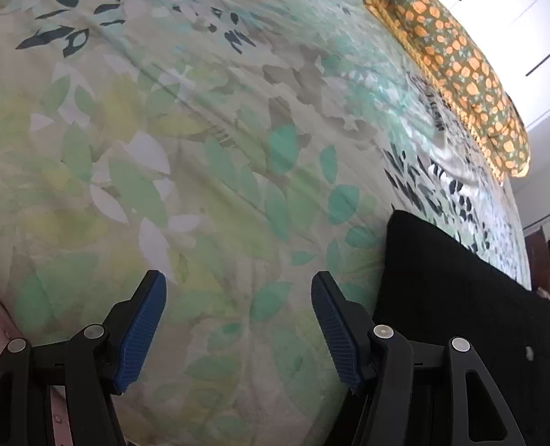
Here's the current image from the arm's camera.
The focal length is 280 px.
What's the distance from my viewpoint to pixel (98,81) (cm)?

Around 15.8 centimetres.

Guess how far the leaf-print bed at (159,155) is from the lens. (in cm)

The depth is 16.8 centimetres.

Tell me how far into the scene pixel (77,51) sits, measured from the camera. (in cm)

Close to 15.3 centimetres.

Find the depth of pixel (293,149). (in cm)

That's 24.8 centimetres.

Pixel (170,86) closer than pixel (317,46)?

Yes.

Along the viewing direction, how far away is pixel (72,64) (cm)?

It's 14.7 centimetres away.

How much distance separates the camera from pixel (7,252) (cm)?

The camera is 8.5 centimetres from pixel (7,252).

